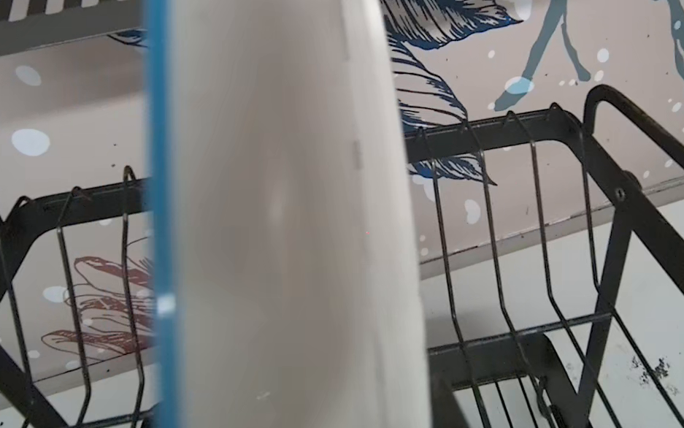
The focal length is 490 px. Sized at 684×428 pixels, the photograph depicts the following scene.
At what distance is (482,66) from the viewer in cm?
42.3

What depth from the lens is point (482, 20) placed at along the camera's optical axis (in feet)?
1.30

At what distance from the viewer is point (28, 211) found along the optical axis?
0.786 feet

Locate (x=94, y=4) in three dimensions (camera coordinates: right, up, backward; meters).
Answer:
(-0.096, 0.077, -0.187)

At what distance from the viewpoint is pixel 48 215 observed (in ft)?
0.80

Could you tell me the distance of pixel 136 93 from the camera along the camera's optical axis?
375mm

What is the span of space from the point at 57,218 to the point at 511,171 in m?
0.40

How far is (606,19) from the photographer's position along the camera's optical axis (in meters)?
0.42

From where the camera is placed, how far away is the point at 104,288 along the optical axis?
0.47 meters

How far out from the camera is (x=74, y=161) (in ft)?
1.30

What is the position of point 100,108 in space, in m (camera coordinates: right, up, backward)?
(-0.182, 0.076, -0.376)

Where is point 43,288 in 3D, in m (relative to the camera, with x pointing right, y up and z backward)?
(-0.256, -0.055, -0.460)

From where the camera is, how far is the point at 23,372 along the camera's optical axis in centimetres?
24.2
